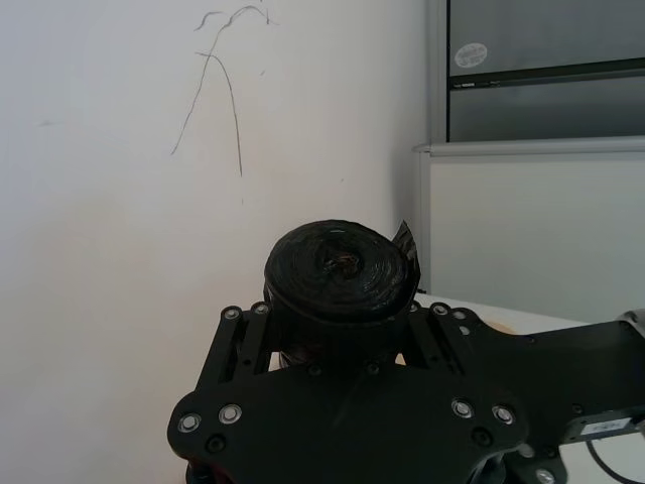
Q1. camera to the surface at x=601, y=251 distance pls
Give it in mm. Number only.
A1. 704

Q2. camera to the surface at x=479, y=406 distance pls
Give it in mm. Number only.
A2. 101

Q3. camera to the surface at x=142, y=277 distance pls
Give it in mm. Number only.
A3. 288

Q4. camera to the surface at x=275, y=383 distance pls
Give it in mm. Number only.
A4. 108

Q5. camera to the surface at x=296, y=186 distance pls
Give it in mm. Number only.
A5. 459

Q6. camera to the surface at x=383, y=444 distance pls
Give it in mm. Number only.
A6. 93

Q7. Guess how far the surface at x=49, y=24 is from the lens. Give it in mm. Number only.
A7. 215

Q8. Estimate, in the real 3D scene, the distance from the surface at x=383, y=444 to the surface at x=601, y=251. Give it in mm. Number only.
A8. 780

